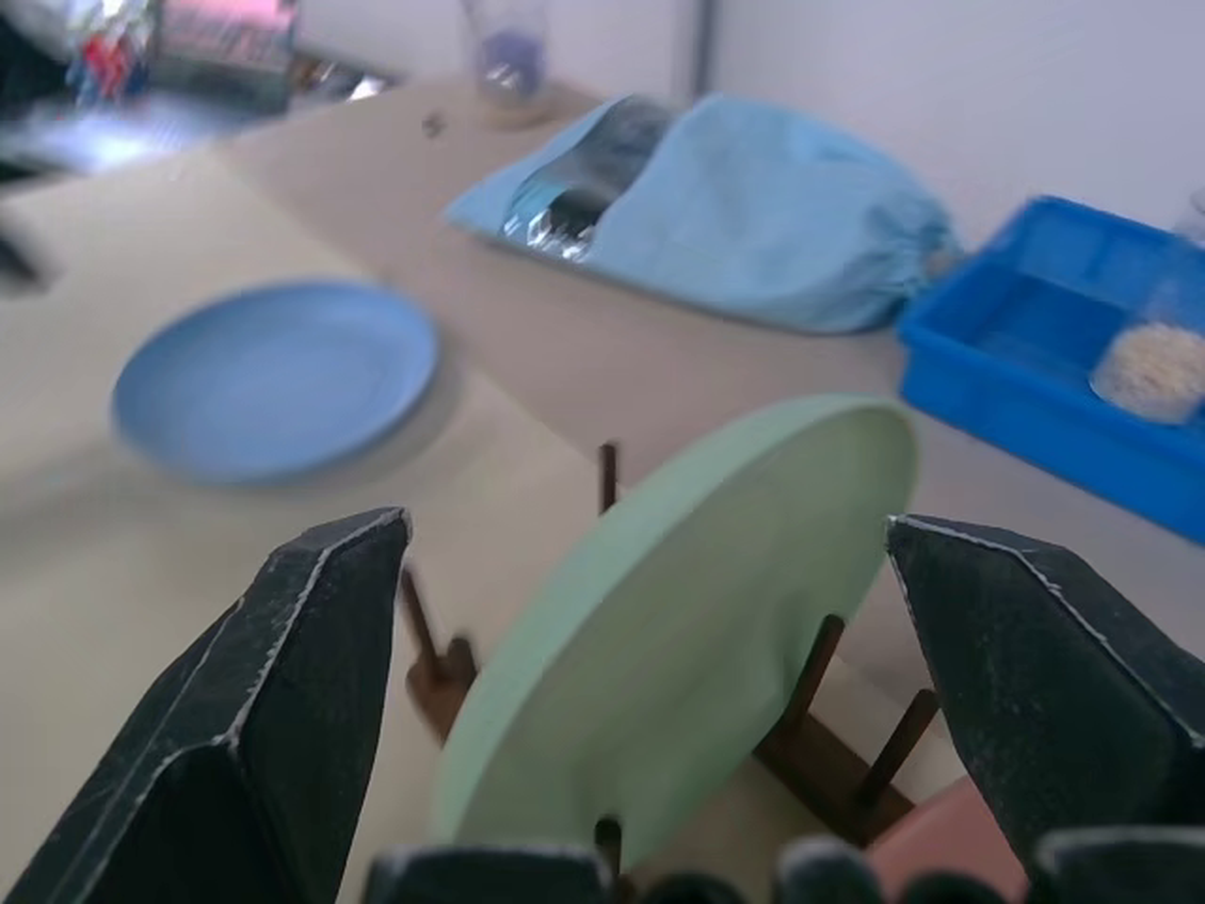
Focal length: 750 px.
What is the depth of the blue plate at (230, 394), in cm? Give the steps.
Actual span ≈ 18.8 cm
Edges: (119, 429), (437, 331)
Span in the image = √((437 - 119)² + (429 - 331)²) = 333 px
Distance = focal length × actual span / span in the image = 750 × 18.8 / 333 = 42.3 cm
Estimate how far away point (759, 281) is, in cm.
49.4
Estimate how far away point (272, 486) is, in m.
0.405
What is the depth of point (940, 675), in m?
0.090
